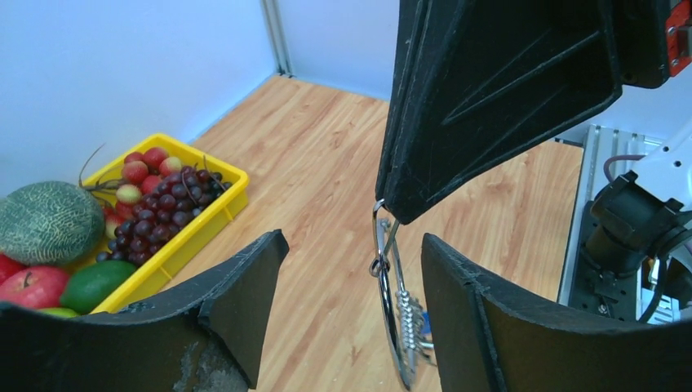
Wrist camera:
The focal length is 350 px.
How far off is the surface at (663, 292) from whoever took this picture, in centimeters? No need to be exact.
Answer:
45
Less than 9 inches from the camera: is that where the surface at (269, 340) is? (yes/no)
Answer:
no
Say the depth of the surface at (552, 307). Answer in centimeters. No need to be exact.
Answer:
8
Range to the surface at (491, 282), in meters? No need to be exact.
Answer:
0.09
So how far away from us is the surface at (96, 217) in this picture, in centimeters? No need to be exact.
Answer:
51
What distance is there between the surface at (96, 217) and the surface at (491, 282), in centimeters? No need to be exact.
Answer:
58
